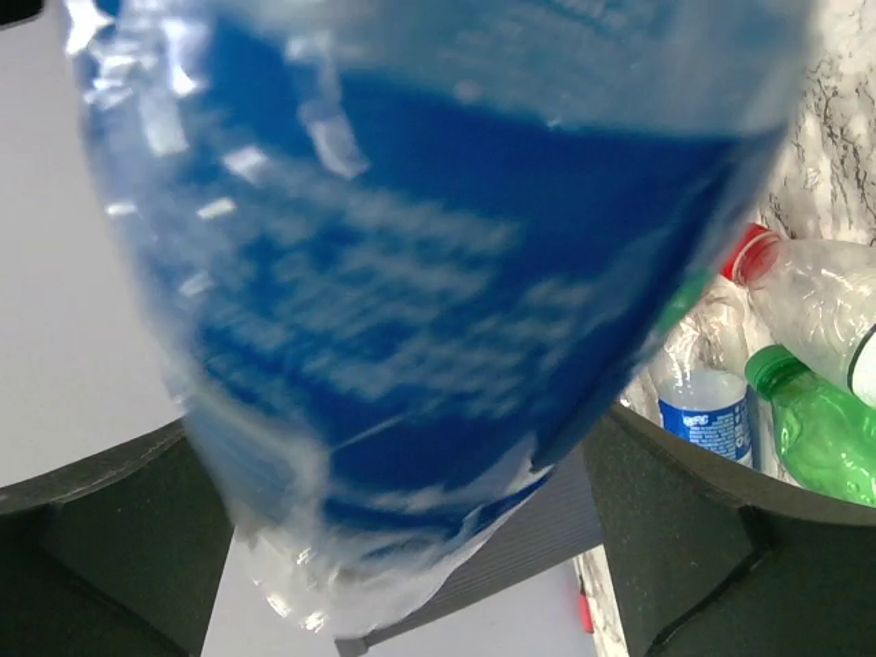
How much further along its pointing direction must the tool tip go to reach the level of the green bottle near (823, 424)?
Looks like 4.7 cm.
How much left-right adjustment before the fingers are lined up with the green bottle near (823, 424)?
Estimate: 18.6 cm right.
